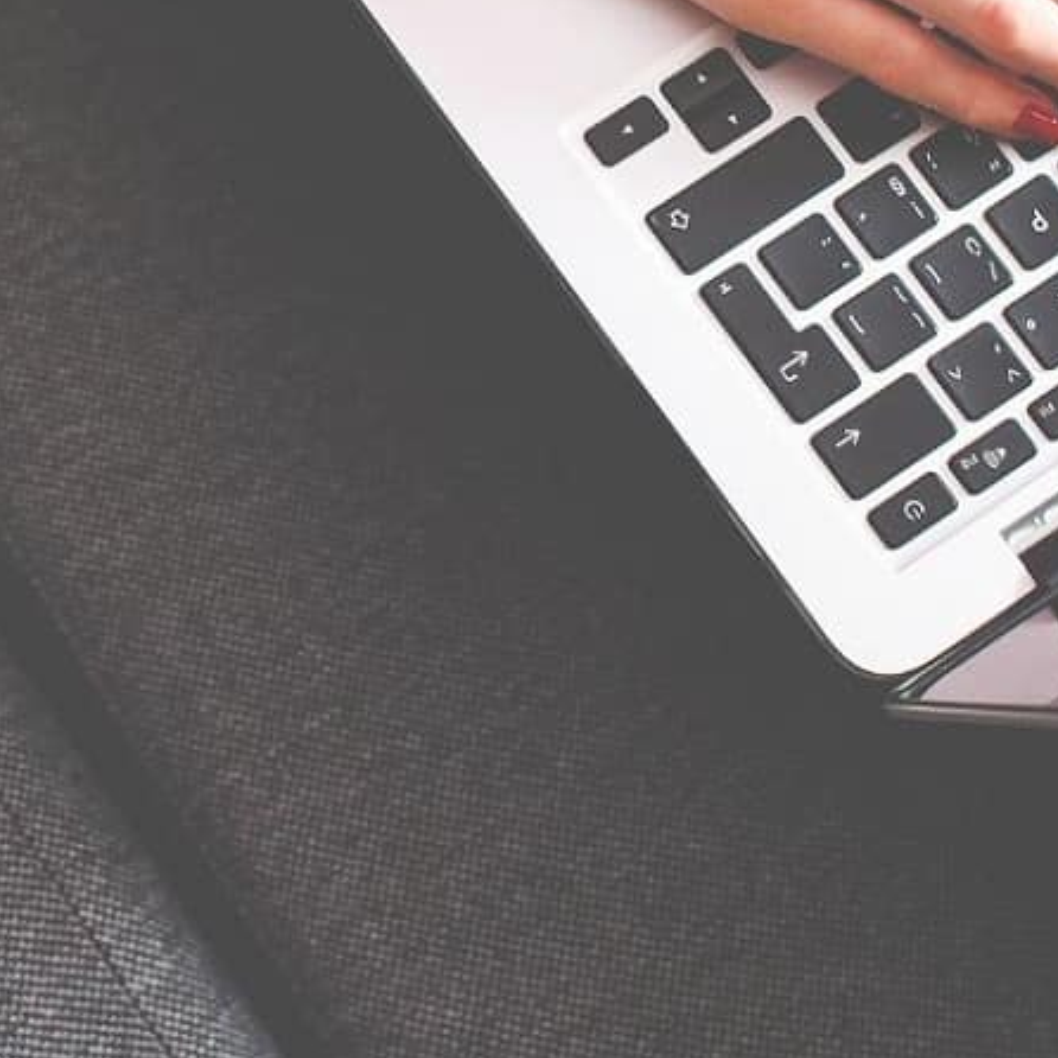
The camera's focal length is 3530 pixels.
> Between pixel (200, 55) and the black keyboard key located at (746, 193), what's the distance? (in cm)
Roughly 15.9 centimeters
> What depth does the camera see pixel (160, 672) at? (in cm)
Roughly 77.5 centimeters
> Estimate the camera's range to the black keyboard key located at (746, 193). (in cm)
Roughly 70.8 centimeters
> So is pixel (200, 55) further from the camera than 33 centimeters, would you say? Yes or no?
Yes
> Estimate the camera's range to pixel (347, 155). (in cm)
Roughly 80.6 centimeters
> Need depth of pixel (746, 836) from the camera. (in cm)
Roughly 76.1 centimeters
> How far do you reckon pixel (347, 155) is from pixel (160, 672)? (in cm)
Roughly 12.4 centimeters
